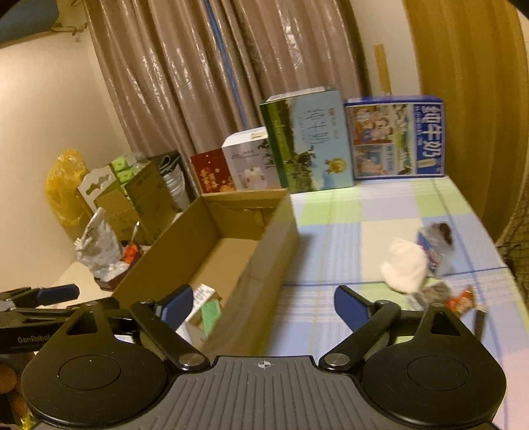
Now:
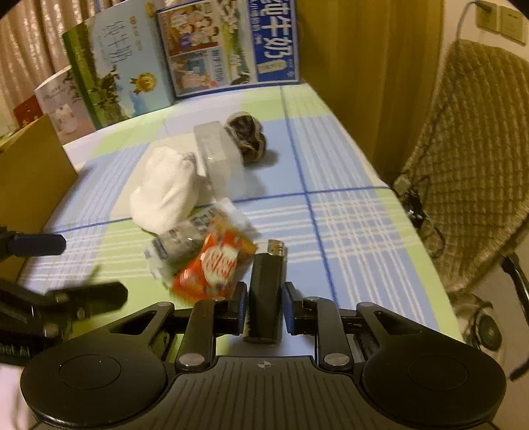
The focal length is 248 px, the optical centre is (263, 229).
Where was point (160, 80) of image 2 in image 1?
[348, 165]
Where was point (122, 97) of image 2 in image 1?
[315, 173]
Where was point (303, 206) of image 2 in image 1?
[472, 279]
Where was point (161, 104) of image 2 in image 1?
[346, 184]
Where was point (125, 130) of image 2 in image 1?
[322, 203]
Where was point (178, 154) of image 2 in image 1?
[420, 248]
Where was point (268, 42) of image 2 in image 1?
[426, 144]
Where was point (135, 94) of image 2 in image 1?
[327, 172]
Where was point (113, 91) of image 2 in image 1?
[308, 167]
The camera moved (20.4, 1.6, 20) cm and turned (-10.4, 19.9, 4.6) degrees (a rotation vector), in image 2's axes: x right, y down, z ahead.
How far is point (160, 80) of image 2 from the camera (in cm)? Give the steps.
Match in image 1: (348, 165)
Lens distortion: too large to triangulate
Depth ≈ 40.9 cm
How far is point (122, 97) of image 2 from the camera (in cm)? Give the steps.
Match in image 1: (315, 173)
Lens distortion: too large to triangulate
Depth ≈ 41.3 cm
